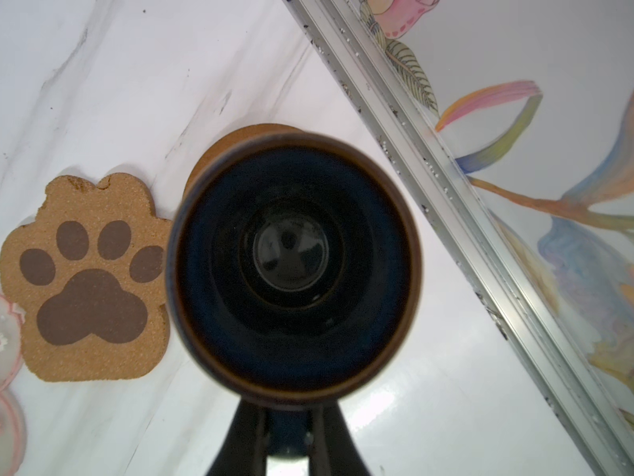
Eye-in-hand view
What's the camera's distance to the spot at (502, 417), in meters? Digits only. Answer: 0.19
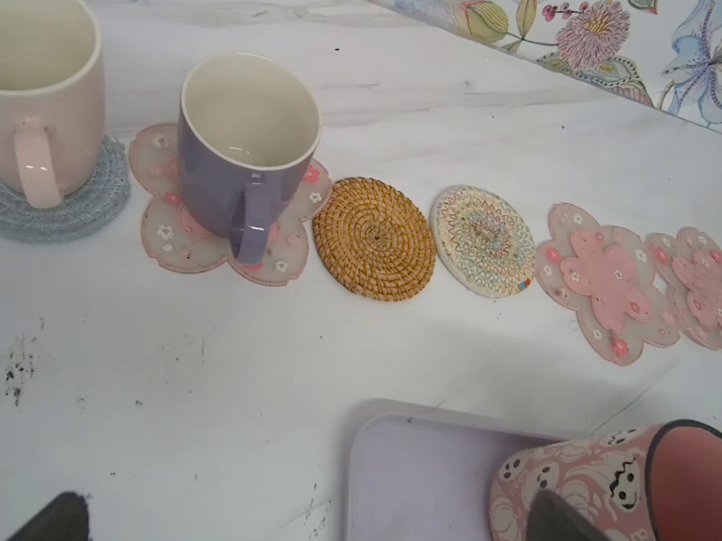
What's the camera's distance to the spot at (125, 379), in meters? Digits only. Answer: 0.26
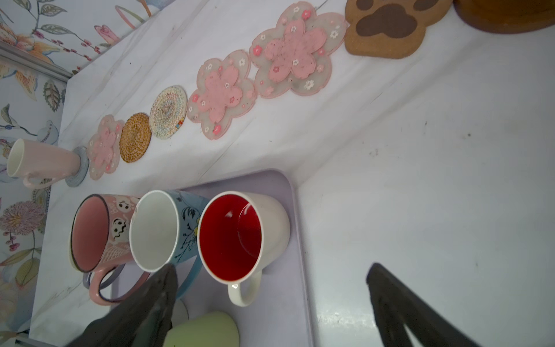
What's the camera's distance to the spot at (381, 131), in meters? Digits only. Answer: 0.23
